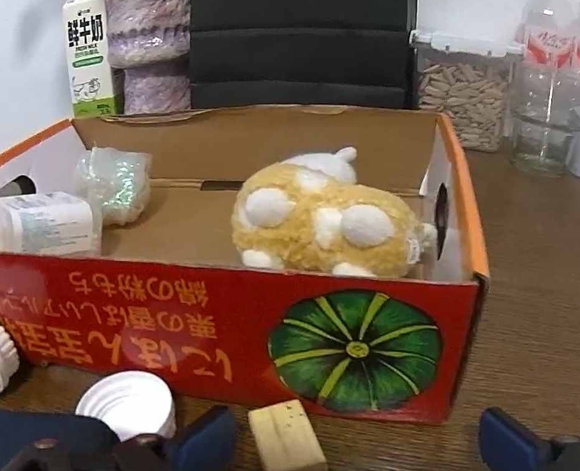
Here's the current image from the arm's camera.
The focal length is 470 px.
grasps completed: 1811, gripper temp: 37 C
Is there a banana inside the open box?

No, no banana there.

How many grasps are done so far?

1811 grasps

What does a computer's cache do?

It keeps frequently used data close at hand so it can be accessed faster.

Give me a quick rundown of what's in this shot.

A red-sided open box holding a fluffy yellow and white plush toy and a few other items sits on a dark wood table, with a white cap and a small tan block in front and containers behind.

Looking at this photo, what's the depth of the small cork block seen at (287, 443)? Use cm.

15.0 centimetres.

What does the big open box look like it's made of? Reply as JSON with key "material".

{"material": "cardboard"}

